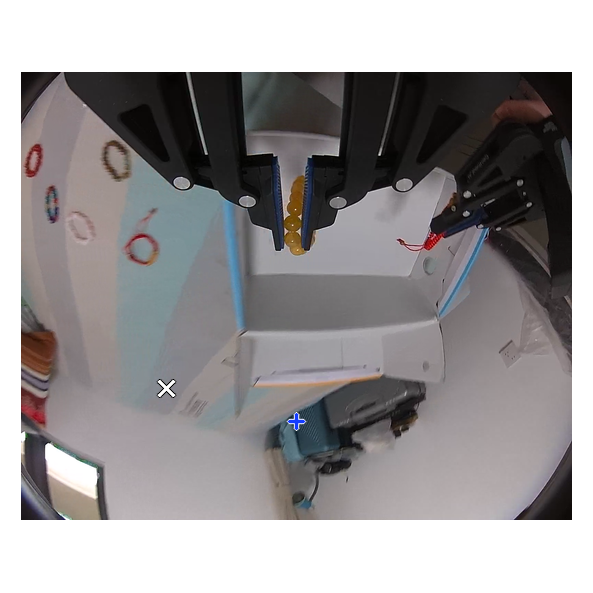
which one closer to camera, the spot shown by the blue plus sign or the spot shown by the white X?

the spot shown by the white X

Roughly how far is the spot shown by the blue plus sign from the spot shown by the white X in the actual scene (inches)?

That's roughly 28.0 inches.

